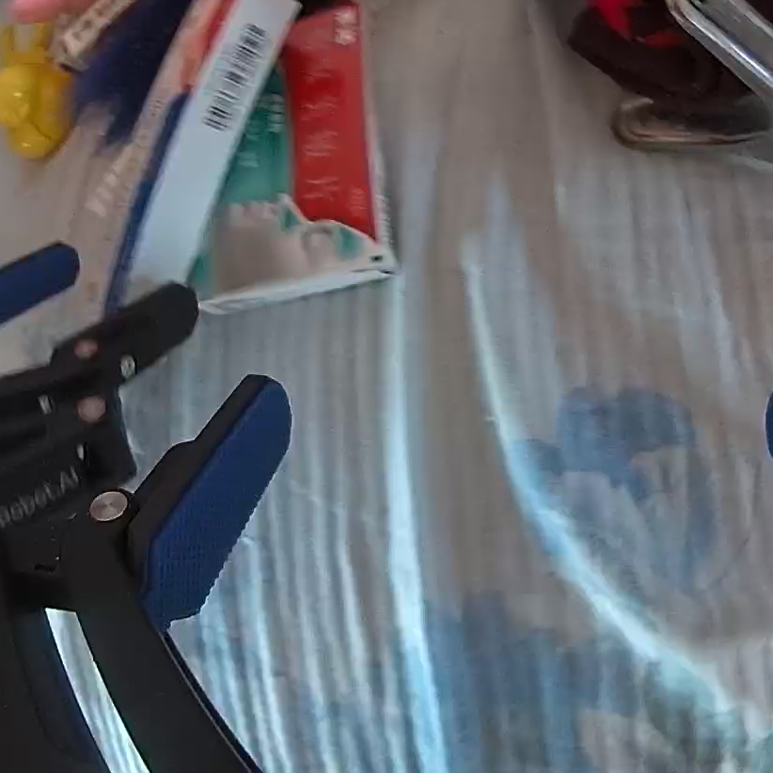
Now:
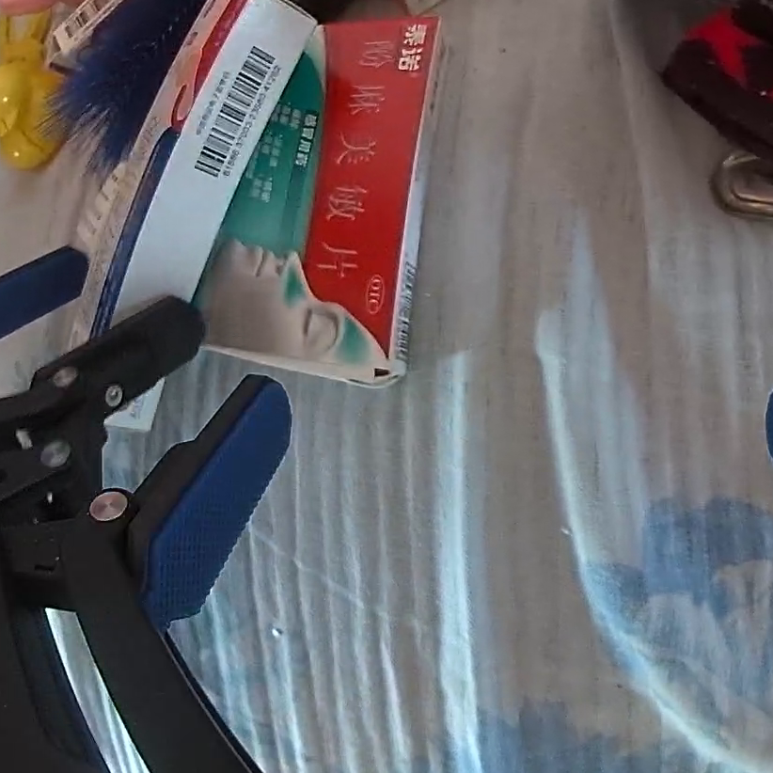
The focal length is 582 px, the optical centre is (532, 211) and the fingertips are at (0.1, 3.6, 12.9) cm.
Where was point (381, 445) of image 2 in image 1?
[338, 354]
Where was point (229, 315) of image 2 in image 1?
[236, 254]
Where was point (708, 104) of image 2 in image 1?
[603, 59]
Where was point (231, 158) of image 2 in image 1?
[233, 115]
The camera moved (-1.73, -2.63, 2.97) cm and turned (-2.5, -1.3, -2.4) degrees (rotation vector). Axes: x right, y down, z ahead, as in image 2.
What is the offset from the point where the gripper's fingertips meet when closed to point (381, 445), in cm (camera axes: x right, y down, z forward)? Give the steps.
In image 1: (338, 354)
Lens distortion: too large to triangulate
Depth ≈ 13.6 cm
Right of the camera ≈ -3.8 cm
Down from the camera ≈ 6.0 cm
From the fingertips = (right, down, depth) − fingertips = (-3.8, 6.0, 13.6) − (0.1, 3.6, 12.9) = (-3.9, 2.4, 0.7) cm
Between the fingers? no
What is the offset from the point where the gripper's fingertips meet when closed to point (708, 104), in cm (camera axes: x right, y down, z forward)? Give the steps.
In image 1: (603, 59)
Lens distortion: small
Without the rotation = (603, 59) rotated by (2.5, 1.3, 2.4) degrees = (624, 34)
Disparity in x = 624 − 708 = -84 px
Pixels from centre = 624 − 532 = 92 px
Depth = (focal length × move right − pixels from centre × move ahead) / disparity = (582 × (-1.73) − 92 × 2.97) / (-84) = (-1006.86 − 273.24) / (-84) = -1280.1 / (-84) = 15.2 cm
Right of the camera ≈ 4.8 cm
Down from the camera ≈ -2.9 cm
From the fingertips = (right, down, depth) − fingertips = (4.8, -2.9, 15.2) − (0.1, 3.6, 12.9) = (4.7, -6.5, 2.3) cm
Between the fingers? no
